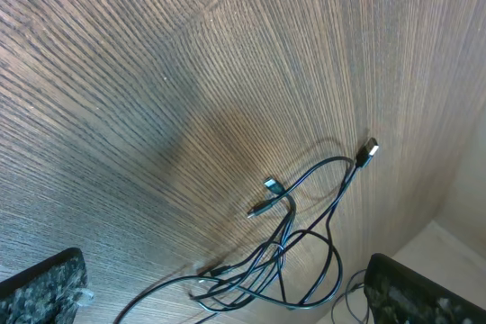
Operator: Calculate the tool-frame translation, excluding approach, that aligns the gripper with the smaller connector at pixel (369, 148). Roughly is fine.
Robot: You'd move 14 cm right and 4 cm down.
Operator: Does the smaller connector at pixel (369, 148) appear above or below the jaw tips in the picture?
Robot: In the picture, the smaller connector at pixel (369, 148) is above the jaw tips.
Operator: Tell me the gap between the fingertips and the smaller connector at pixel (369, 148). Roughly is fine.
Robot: I estimate 25 cm.
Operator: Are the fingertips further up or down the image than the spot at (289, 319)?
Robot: The fingertips are further up in the image.
